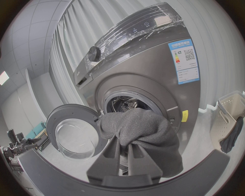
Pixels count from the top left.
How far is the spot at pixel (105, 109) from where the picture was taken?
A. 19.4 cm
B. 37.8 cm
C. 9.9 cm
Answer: B
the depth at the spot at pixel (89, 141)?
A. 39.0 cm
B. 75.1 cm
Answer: A
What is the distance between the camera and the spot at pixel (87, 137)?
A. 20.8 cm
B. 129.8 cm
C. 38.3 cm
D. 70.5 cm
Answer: C
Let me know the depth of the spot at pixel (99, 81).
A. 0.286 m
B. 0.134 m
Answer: A
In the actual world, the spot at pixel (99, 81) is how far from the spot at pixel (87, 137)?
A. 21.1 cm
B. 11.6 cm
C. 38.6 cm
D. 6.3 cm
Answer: C
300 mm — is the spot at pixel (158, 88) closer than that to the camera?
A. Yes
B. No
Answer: A
